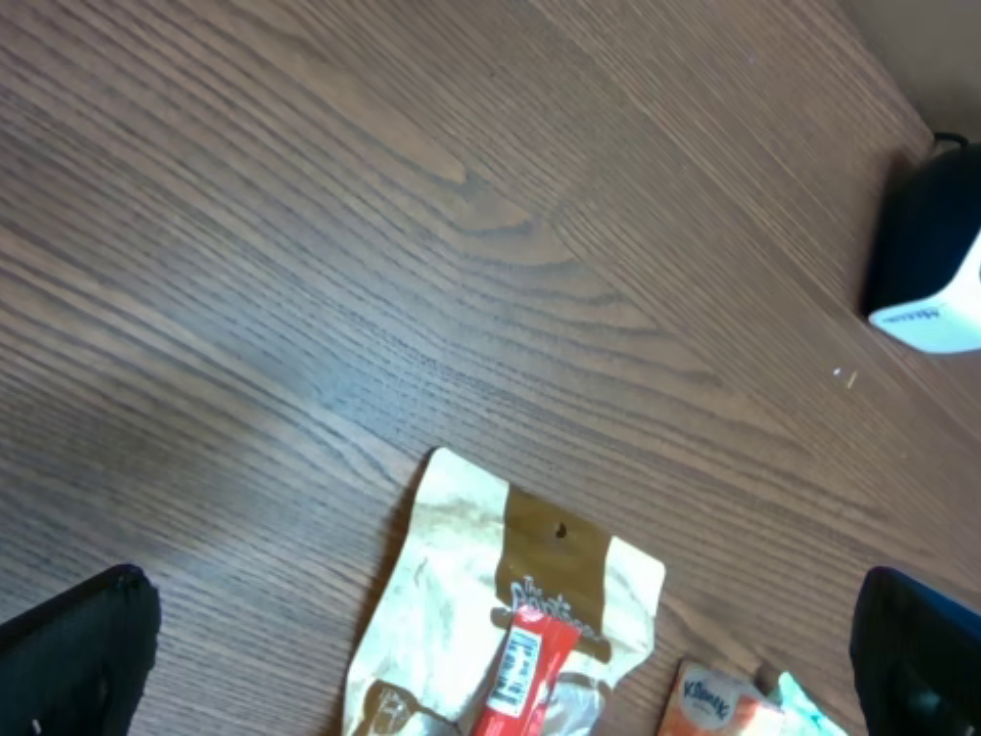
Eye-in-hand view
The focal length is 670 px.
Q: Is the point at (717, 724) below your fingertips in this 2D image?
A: Yes.
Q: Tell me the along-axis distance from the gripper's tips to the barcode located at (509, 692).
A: About 11.3cm along the axis.
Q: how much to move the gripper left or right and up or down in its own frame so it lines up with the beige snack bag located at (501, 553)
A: Move the gripper 0.3cm to the right and 12.5cm down.
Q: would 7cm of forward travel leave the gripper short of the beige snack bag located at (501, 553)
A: Yes.
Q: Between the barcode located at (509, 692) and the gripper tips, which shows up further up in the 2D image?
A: The gripper tips are further up in the 2D image.
